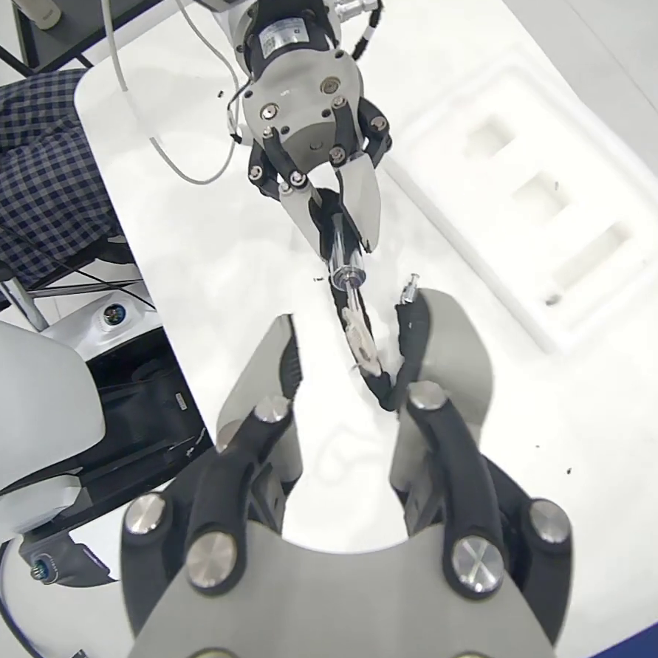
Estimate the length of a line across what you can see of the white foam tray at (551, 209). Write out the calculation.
Actual span ≈ 32.5 cm
Edge pixels: (447, 90), (633, 301)
Apparent span = sqrt((633 - 447)^2 + (301 - 90)^2) = 281 px
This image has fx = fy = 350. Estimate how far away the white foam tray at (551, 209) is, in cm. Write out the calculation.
Distance = focal length * actual span / apparent span = 350 * 32.5 / 281 = 40.5 cm
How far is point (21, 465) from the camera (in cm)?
32.3
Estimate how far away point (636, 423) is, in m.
0.383
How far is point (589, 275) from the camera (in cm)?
37.4
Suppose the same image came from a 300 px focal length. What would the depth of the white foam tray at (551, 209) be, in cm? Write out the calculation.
Distance = focal length * actual span / apparent span = 300 * 32.5 / 281 = 34.7 cm
